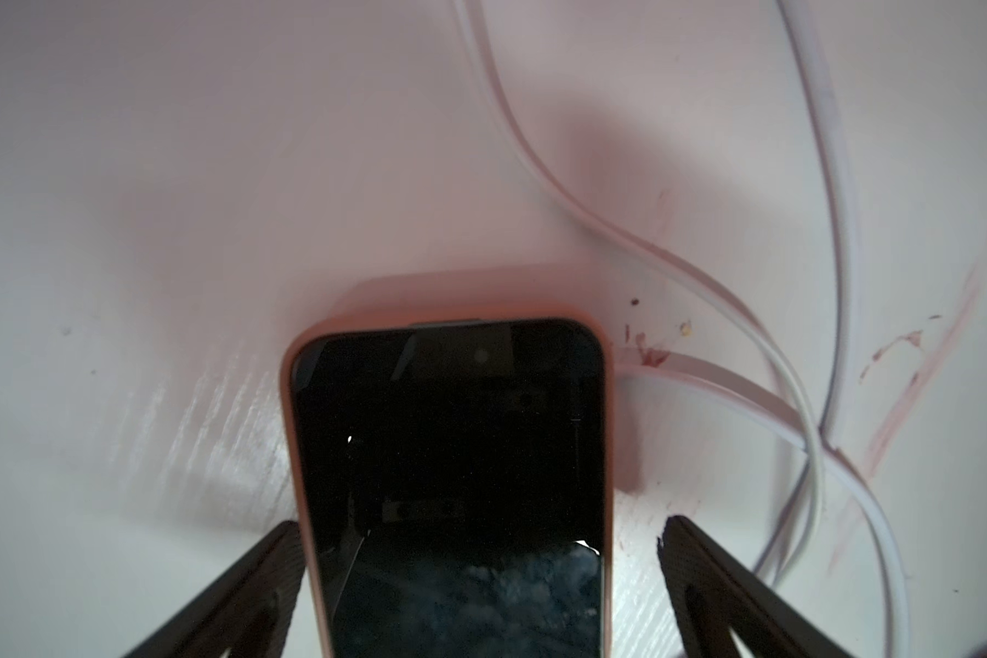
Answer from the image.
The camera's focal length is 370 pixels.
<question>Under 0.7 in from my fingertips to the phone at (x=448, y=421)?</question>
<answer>no</answer>
